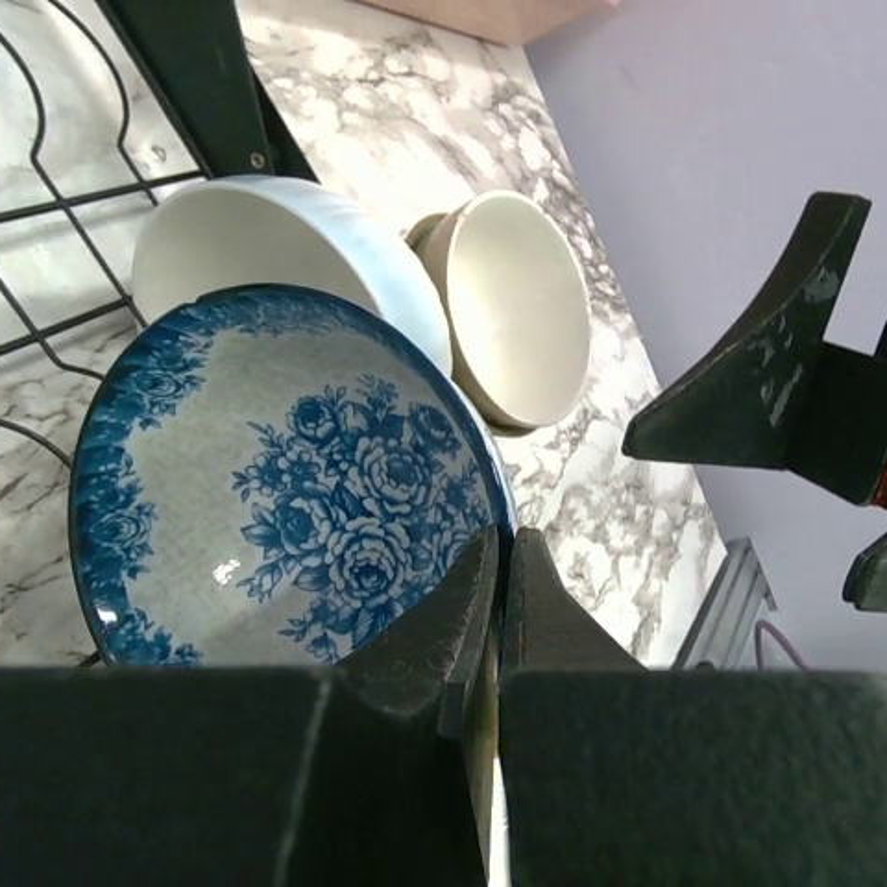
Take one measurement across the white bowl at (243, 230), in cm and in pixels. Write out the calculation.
Actual span ≈ 9.5 cm
Edges: (141, 236), (432, 287)
Apparent span = √((432 − 141)² + (287 − 236)²) = 295 px
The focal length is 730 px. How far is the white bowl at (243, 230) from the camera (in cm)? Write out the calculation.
Distance from the camera = focal length × actual span ÷ apparent span = 730 × 9.5 ÷ 295 = 23.5 cm
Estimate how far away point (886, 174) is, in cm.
62.6
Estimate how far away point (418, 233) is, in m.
0.344
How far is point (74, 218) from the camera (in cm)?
26.5
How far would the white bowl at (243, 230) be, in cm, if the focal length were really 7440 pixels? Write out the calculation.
Distance from the camera = focal length × actual span ÷ apparent span = 7440 × 9.5 ÷ 295 = 239.6 cm
